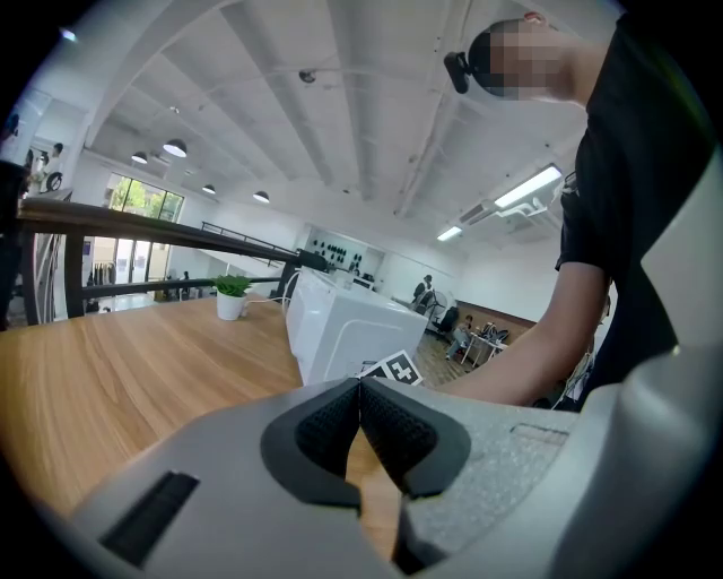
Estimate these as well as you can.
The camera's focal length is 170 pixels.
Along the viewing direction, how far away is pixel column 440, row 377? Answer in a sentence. The range from the camera to pixel column 440, row 377 is 2.41 m.
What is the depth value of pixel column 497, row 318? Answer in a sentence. The camera is separated from pixel column 497, row 318 by 3.18 m.
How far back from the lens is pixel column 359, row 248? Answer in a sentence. From the viewpoint of this photo, pixel column 359, row 248 is 5.55 m away.
